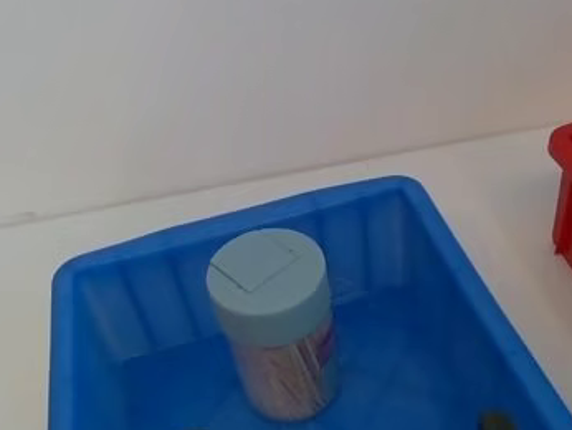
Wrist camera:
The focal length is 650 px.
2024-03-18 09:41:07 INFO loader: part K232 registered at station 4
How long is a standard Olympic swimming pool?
A standard Olympic swimming pool is 50 metres long.
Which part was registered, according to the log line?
The part registered was K232.
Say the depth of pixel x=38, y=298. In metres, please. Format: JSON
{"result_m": 0.381}
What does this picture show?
A small clear container with a pale grey-blue lid and thin sticks inside stands in a blue plastic bin on a white surface, with part of a red object at the right edge.
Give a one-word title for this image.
Container
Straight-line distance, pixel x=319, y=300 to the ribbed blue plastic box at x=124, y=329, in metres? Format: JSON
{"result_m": 0.112}
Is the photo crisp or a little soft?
The photo is a little soft, without much fine detail.
